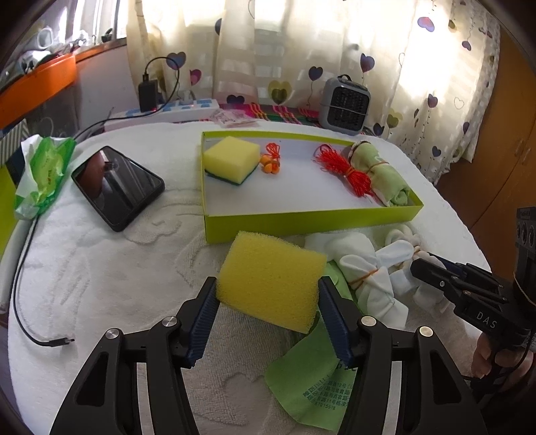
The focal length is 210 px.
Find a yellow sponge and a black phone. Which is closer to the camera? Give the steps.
Yellow sponge: pixel (268, 278), depth ≈ 11.4 cm
Black phone: pixel (118, 186), depth ≈ 18.4 cm
Compare the depths: 11.4 < 18.4
Closer: yellow sponge
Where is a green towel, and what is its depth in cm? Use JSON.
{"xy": [389, 186], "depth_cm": 23.0}
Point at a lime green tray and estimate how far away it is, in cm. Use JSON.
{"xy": [233, 200], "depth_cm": 20.8}
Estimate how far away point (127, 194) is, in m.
0.179
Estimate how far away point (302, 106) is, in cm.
50.6
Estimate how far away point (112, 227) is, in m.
0.158
